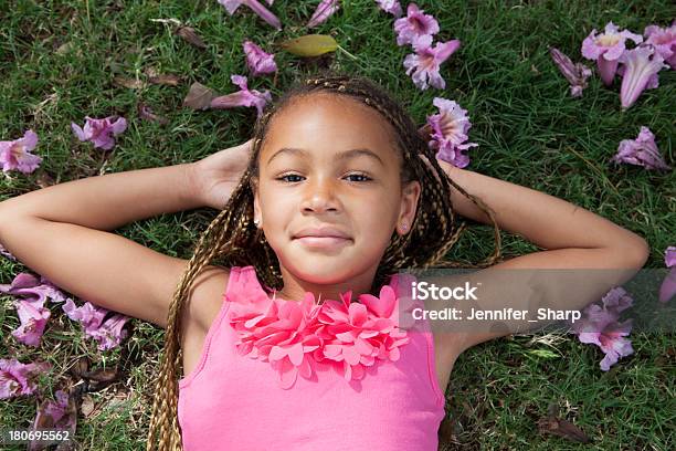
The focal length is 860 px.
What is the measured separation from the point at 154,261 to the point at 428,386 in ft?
3.25

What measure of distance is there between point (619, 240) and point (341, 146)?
1081 millimetres

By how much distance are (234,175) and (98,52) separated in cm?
75

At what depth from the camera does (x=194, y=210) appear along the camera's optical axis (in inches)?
123

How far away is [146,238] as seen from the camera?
3086mm

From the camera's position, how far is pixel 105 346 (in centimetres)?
301

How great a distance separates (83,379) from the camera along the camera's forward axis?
3.05 metres

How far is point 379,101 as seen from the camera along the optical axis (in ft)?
8.77

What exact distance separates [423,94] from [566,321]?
972 millimetres

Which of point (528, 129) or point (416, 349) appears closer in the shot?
point (416, 349)

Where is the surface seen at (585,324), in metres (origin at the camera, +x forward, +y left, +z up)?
(3.04, -0.88, -0.35)

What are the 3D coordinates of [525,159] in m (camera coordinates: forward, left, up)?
(3.19, -0.69, 0.24)

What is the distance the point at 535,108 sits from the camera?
3203 millimetres

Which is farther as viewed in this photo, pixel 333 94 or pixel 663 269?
pixel 663 269

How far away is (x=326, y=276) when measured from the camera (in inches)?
97.6

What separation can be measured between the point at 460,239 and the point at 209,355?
102cm

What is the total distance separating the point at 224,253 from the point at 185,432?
618 millimetres

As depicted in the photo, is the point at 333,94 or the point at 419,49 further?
the point at 419,49

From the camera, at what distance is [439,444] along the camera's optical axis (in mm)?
2971

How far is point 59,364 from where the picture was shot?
3.06 metres

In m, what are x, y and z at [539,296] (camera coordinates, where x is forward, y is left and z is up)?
(2.92, -0.68, -0.24)
